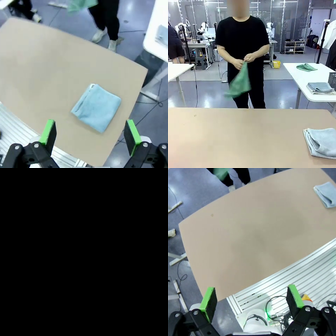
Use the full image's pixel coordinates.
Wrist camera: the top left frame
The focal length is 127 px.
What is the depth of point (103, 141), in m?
0.566
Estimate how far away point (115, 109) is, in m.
0.585
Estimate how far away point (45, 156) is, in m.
0.080
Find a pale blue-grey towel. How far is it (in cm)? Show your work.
Position in the image: (97, 107)
Endpoints: (80, 97), (112, 117)
Size in the image = sqrt((112 - 80)^2 + (117 - 97)^2) = 38 px
Actual size ≈ 18.3 cm
Distance from the camera = focal length * actual size / size in the image = 127 * 18.3 / 38 = 61.2 cm
